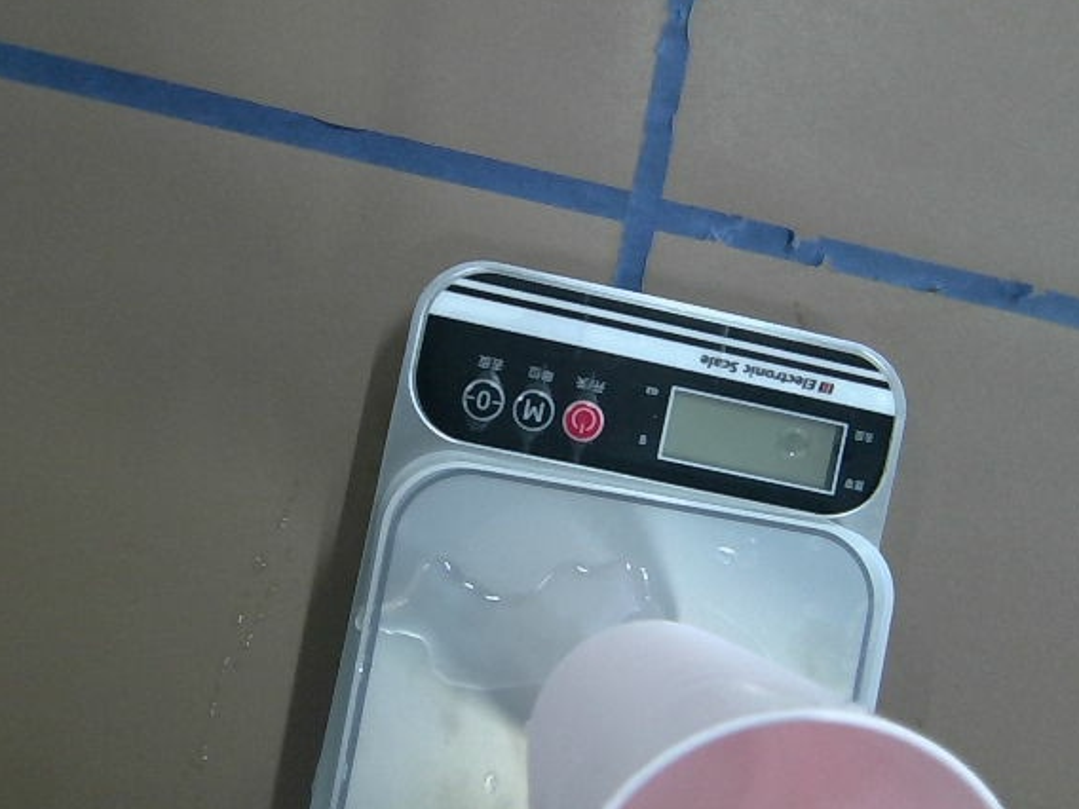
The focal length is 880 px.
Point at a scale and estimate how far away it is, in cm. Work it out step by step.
Pixel: (608, 456)
Endpoints: (365, 551), (882, 659)
Apparent size = sqrt((882 - 365)^2 + (659 - 551)^2) = 528 px
True size: about 14.6 cm
Depth = focal length * true size / apparent size = 880 * 14.6 / 528 = 24.3 cm
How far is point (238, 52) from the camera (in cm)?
25.8
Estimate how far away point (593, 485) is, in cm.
23.7
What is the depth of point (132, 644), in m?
0.259
